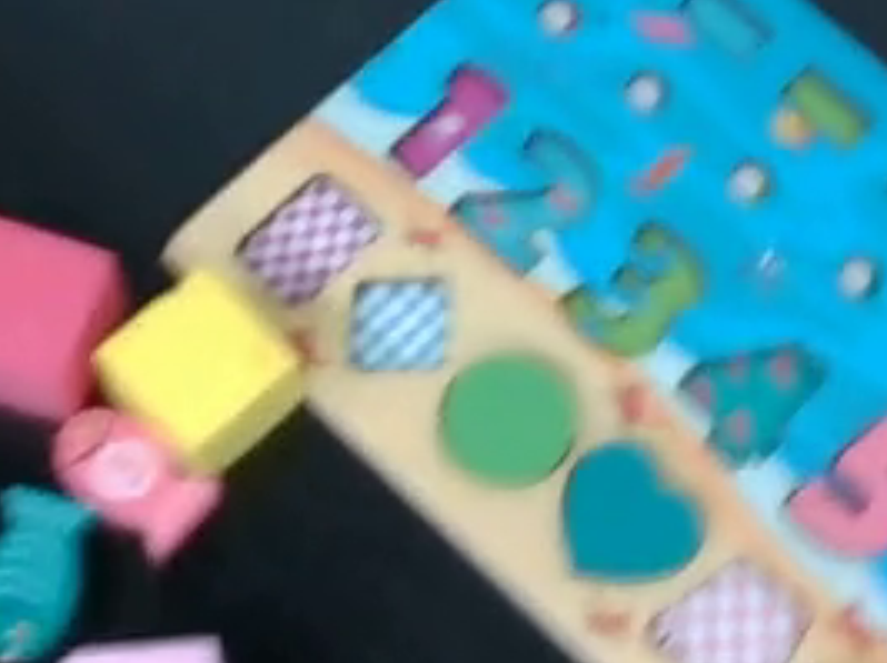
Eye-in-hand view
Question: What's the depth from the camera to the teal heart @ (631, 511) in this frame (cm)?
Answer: approximately 50.0 centimeters

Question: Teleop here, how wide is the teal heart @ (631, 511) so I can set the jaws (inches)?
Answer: approximately 1.3 inches

